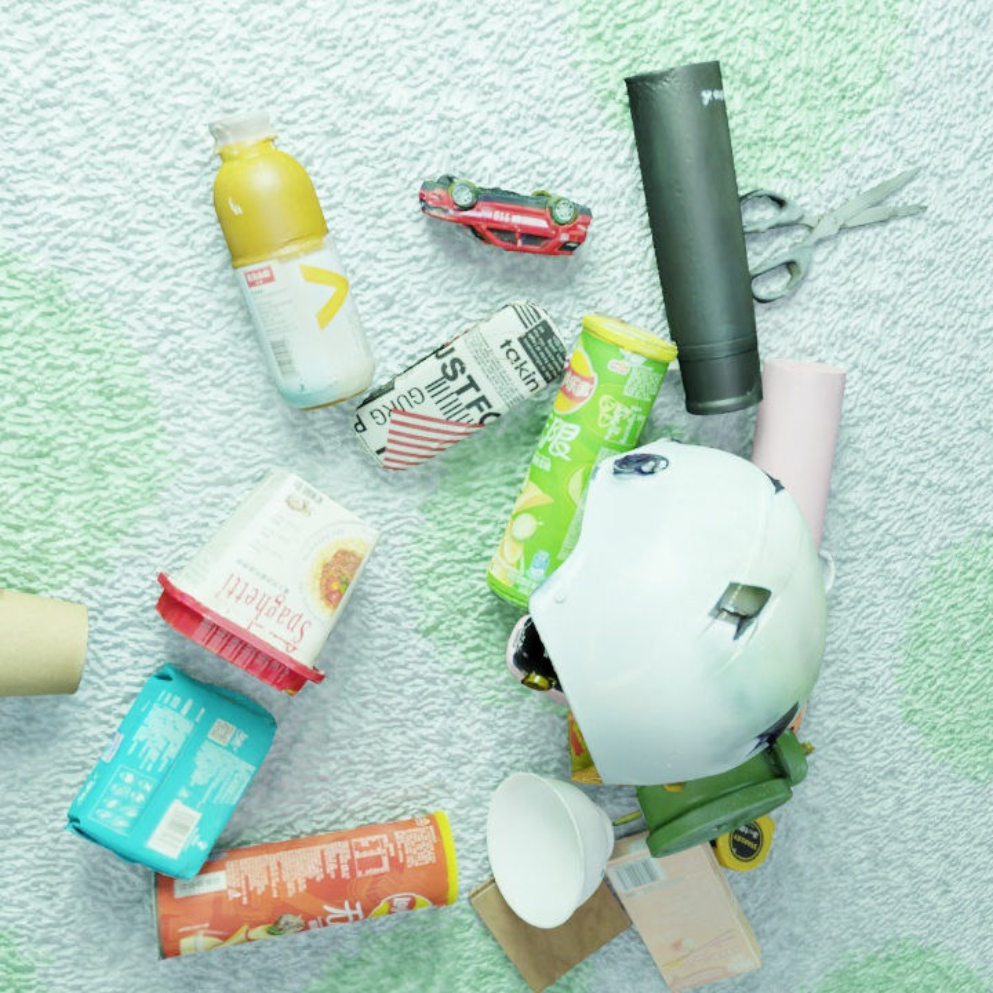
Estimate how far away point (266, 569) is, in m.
0.80
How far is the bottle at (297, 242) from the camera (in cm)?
82.3
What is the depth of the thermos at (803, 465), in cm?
100.1
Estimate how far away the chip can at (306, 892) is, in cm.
93.7
